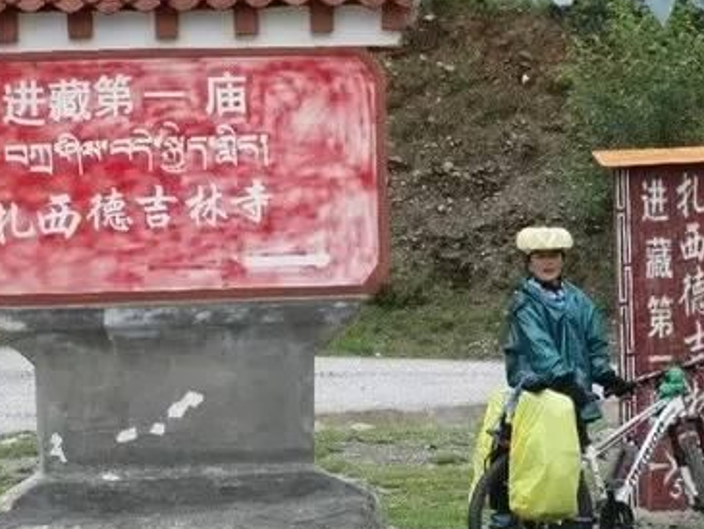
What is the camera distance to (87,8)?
31.5 feet

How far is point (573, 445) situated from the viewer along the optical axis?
27.9ft

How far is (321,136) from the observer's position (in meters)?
9.80

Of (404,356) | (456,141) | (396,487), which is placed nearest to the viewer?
(396,487)

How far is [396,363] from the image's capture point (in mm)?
22064

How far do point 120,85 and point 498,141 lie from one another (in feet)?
61.7

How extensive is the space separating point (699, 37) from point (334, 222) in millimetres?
16391

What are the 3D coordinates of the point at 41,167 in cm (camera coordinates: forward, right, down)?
(968, -154, -48)

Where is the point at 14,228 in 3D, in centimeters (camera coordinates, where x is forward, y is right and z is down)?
(968, -167, -18)

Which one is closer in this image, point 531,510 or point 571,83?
point 531,510

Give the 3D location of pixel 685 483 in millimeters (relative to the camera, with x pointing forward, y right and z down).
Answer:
(9027, 1558, 1022)

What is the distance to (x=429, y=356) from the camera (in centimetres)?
2391

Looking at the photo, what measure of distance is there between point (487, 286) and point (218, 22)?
1636 centimetres

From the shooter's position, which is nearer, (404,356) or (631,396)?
(631,396)

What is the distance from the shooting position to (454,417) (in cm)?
1655

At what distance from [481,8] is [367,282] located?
20802 mm

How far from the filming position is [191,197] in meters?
9.70

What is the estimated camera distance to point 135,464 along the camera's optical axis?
967 centimetres

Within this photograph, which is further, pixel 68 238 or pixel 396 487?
pixel 396 487

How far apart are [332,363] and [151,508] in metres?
12.2

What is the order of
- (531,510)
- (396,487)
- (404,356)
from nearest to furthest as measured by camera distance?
(531,510) < (396,487) < (404,356)

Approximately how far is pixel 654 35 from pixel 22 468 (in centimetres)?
1368

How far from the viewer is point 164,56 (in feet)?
31.8
